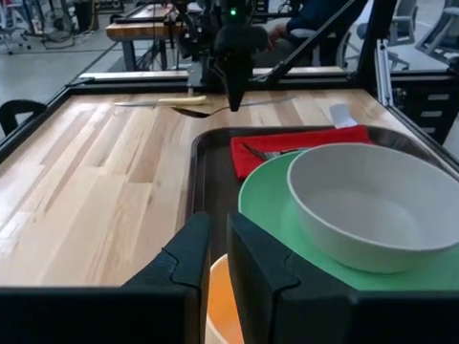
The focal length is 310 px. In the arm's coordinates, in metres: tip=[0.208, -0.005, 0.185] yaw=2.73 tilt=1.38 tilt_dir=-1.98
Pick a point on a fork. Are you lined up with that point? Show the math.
Fork: at (253, 151)
Where the gripper would land if it went straight down: below the picture
Offset right in the picture ≈ 0.083 m
Offset up in the picture ≈ 0.375 m
Picture right, in the arm's axes = (cos(yaw), sin(yaw)) = (cos(2.73), sin(2.73)) = (-0.916, 0.400)
Picture up, in the arm's axes = (-sin(yaw), cos(yaw)) = (-0.400, -0.916)
Move = offset right · picture right + offset up · picture up = 0.083 · (-0.916, 0.400) + 0.375 · (-0.400, -0.916) = (-0.226, -0.310) m
Target = tip + move = (0.208, -0.005) + (-0.226, -0.310) = (-0.018, -0.315) m
Distance to move = √((-0.226)² + (-0.310)²) = 0.384 m
Lined up (within 0.02 m)? 0.384 ≥ 0.02, so no
